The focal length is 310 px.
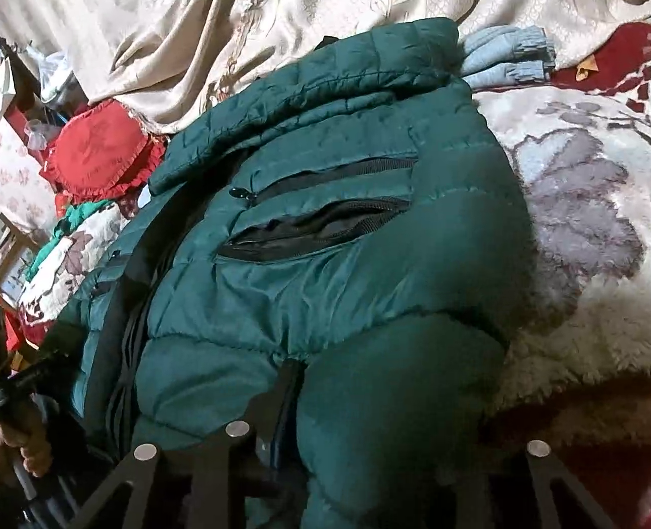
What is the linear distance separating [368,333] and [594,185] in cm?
14.2

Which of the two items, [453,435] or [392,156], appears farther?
[392,156]

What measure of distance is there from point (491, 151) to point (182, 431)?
0.636 ft

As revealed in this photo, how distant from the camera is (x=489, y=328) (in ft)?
0.246

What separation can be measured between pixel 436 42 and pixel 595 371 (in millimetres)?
343

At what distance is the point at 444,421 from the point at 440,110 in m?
0.197

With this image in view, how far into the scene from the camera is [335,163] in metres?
0.181

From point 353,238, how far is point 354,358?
2.26 inches

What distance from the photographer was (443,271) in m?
0.083

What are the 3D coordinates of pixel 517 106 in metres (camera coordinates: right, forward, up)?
(0.162, 0.207, 0.141)

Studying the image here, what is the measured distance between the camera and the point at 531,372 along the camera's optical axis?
3.47 inches

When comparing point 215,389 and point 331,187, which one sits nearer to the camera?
point 215,389

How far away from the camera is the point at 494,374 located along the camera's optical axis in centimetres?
6.9

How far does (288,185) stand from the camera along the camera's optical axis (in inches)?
7.38

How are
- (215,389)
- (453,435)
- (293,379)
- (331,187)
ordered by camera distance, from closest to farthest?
(453,435) < (293,379) < (215,389) < (331,187)

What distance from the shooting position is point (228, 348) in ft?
0.417

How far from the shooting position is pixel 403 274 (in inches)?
3.60

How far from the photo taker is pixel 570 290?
9.5cm

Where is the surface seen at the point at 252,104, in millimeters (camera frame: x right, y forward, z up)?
(-81, 307, 177)

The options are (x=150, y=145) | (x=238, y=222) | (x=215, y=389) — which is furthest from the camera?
(x=150, y=145)

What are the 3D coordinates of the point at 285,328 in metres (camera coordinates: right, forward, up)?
(-0.015, 0.118, -0.025)

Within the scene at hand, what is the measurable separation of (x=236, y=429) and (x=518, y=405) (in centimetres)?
9.2

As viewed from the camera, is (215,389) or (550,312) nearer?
(550,312)
